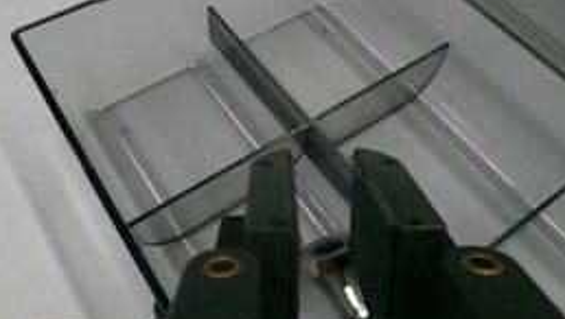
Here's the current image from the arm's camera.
- With the point at column 531, row 296 as zero, what's the depth of the point at column 169, row 138 in centimetres?
- Depth difference is 10.5 cm.
- Give the depth of the small metal screw at pixel column 338, row 272 relative to the camera. (Unit: centimetres)
- Its depth is about 13.8 cm.
- How far does the divider at pixel column 364, row 105 lie from the point of view of this shot in centimetres?
- Close to 15.5 cm.
- Which one is deeper in the image, the point at column 316, row 101 or the point at column 414, row 313?
- the point at column 316, row 101
- Is distance camera to the point at column 362, row 127 smaller than 7.8 cm? (yes/no)
- no
